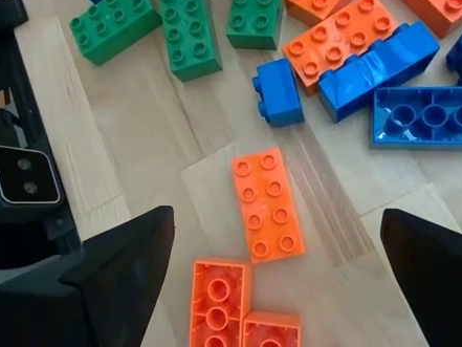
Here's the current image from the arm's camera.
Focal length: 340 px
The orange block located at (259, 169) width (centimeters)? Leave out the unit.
3
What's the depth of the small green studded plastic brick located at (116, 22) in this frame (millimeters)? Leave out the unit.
242
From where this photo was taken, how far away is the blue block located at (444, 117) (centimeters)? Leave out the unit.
18
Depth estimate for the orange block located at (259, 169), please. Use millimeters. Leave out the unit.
204
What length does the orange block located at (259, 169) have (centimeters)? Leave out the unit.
6
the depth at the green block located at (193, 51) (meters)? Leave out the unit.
0.22
